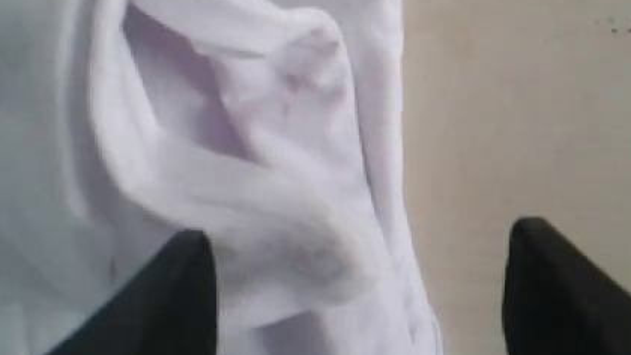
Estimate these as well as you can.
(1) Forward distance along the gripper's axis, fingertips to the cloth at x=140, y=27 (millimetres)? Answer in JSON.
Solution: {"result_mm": 65}
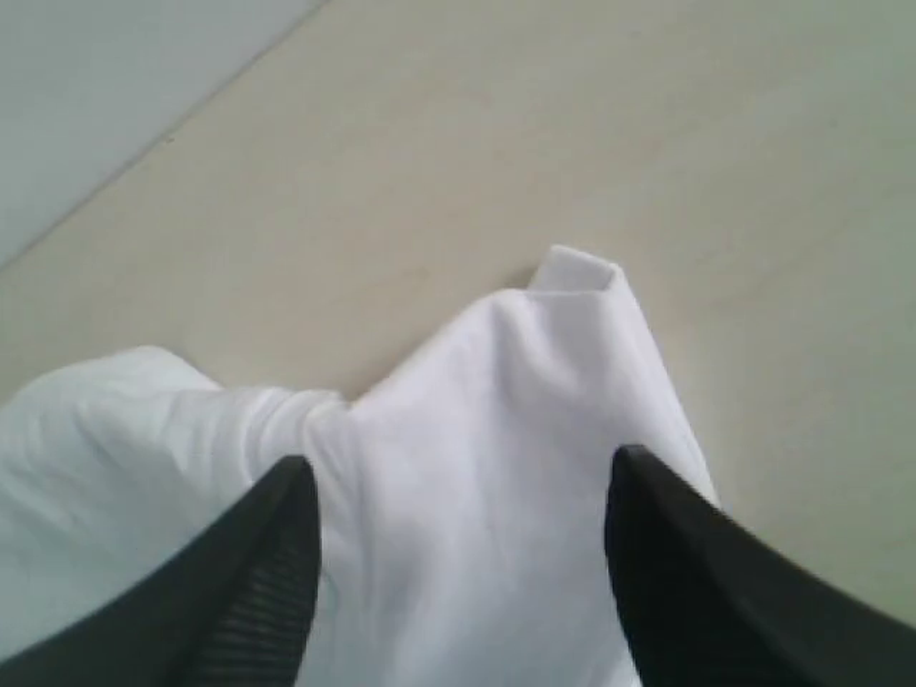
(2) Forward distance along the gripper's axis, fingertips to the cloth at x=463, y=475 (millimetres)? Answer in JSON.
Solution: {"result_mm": 55}
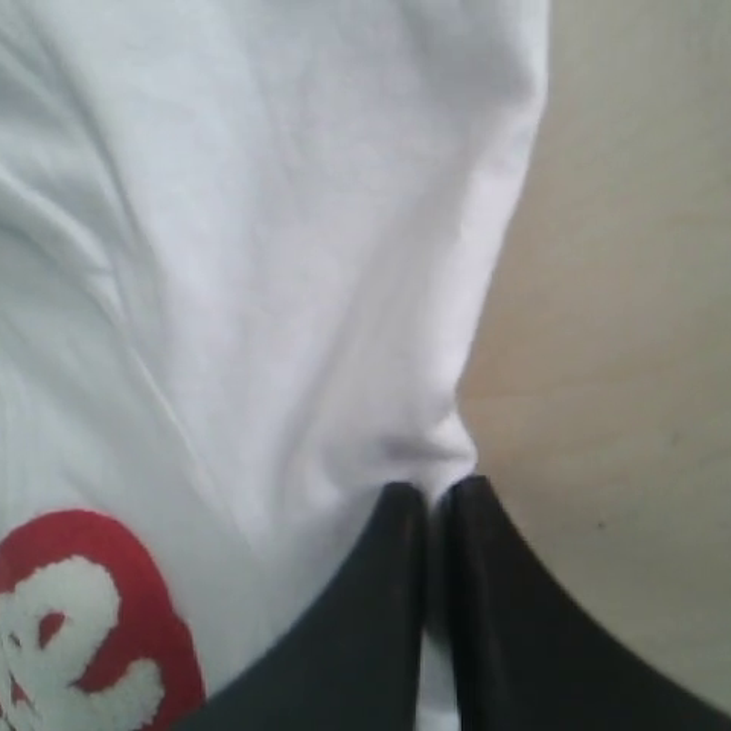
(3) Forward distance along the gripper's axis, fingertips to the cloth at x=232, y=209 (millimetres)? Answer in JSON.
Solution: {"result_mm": 36}
